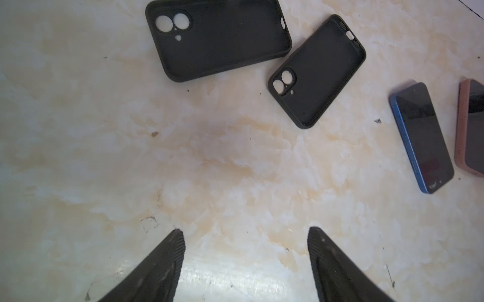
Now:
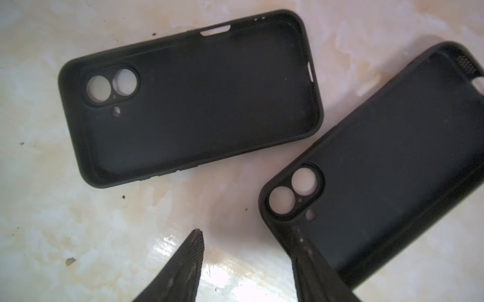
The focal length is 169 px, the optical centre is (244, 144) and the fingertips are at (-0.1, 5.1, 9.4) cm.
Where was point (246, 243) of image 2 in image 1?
[262, 111]
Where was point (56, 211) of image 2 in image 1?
[139, 102]
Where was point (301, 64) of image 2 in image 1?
[276, 20]
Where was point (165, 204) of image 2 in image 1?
[215, 94]
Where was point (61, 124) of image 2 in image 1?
[138, 45]
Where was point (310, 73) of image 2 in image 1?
[283, 24]
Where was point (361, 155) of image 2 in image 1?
[310, 64]
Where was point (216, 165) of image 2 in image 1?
[241, 70]
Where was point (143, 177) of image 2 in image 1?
[201, 75]
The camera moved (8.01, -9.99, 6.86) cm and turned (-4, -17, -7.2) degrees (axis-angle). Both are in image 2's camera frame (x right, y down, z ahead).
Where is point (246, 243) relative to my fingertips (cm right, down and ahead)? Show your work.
In image 1: (262, 111)
Lens distortion: small
Corrected for the turn = (262, 111) rotated by (4, 17, 7.2) degrees = (322, 101)
Parallax in y = 101 - 243 = -142 px
Pixels from centre = 101 - 144 = -43 px
Depth = (focal length * move down - pixels from centre * move ahead) / parallax = (169 * (-9.99) - (-43) * 6.86) / (-142) = (-1688.31 - (-294.98)) / (-142) = -1393.33 / (-142) = 9.8 cm
Right of the camera ≈ 0.1 cm
Down from the camera ≈ 5.4 cm
From the fingertips = (right, down, depth) - fingertips = (0.1, 5.4, 9.8) - (-0.1, 5.1, 9.4) = (0.2, 0.3, 0.4) cm
Between the fingers? yes
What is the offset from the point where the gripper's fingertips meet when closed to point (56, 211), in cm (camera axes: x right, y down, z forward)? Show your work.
In image 1: (139, 102)
Lens distortion: small
Corrected for the turn = (139, 102) rotated by (4, 17, 7.2) degrees = (204, 86)
Parallax in x = 204 - 56 = 148 px
Pixels from centre = 204 - 244 = -40 px
Depth = (focal length * move right - pixels from centre * move ahead) / parallax = (169 * 8.01 - (-40) * 6.86) / 148 = (1353.69 - (-274.4)) / 148 = 1628.09 / 148 = 11.0 cm
Right of the camera ≈ -12.3 cm
Down from the camera ≈ 4.1 cm
From the fingertips = (right, down, depth) - fingertips = (-12.3, 4.1, 11.0) - (-0.1, 5.1, 9.4) = (-12.2, -1.0, 1.6) cm
Between the fingers? no
